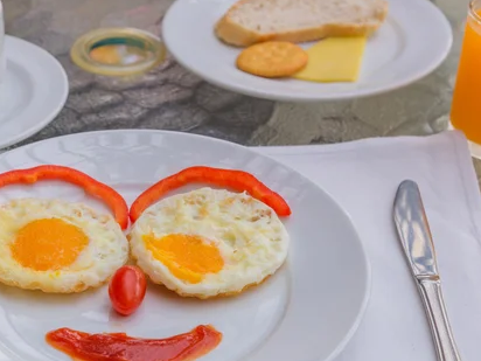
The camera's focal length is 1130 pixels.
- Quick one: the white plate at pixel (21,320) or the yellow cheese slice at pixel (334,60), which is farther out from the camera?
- The yellow cheese slice.
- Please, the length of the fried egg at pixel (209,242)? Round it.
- 9 centimeters.
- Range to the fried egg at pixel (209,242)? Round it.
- 62 centimeters.
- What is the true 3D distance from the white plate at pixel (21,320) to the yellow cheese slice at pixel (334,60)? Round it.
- 33 centimeters.
